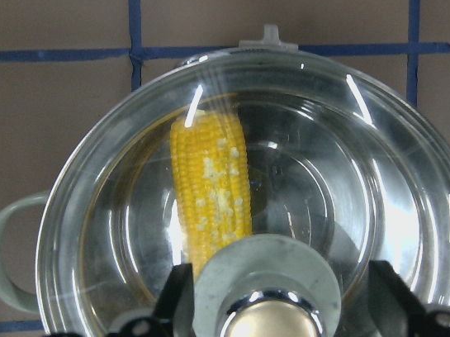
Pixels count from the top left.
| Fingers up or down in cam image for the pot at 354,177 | up |
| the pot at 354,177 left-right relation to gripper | right |
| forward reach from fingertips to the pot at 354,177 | 13.7 cm |
